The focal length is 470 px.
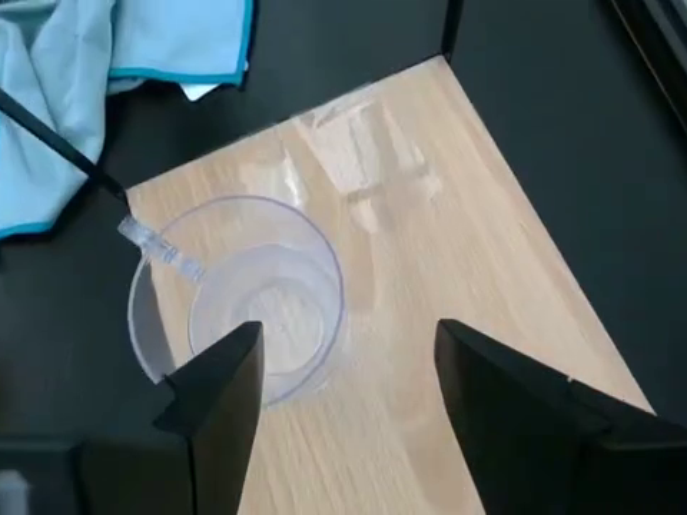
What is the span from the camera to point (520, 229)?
23.5 centimetres

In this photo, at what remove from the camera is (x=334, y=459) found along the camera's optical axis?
8.36 inches

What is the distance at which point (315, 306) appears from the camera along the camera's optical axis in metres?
0.232

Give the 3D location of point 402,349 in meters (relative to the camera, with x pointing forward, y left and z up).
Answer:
(0.225, -0.028, -0.044)

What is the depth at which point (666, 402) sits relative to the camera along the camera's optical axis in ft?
0.851

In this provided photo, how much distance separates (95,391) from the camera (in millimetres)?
271

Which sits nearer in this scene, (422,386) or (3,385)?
(422,386)

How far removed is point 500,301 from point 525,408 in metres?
0.161

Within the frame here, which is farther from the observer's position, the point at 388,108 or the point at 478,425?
the point at 388,108

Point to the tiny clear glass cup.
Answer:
(238, 309)

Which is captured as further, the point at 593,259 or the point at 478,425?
the point at 593,259

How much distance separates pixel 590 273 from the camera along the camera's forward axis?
0.284 m

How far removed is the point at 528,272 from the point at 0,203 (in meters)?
0.335

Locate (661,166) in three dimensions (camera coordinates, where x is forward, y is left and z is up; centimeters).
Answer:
(29.8, -19.2, 5.5)

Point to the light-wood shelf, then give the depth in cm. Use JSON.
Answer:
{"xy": [460, 258], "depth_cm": 23.4}

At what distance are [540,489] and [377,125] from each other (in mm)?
219

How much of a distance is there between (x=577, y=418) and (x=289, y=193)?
8.12 inches

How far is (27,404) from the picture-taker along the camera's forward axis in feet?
0.888

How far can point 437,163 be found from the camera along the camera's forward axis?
0.818ft
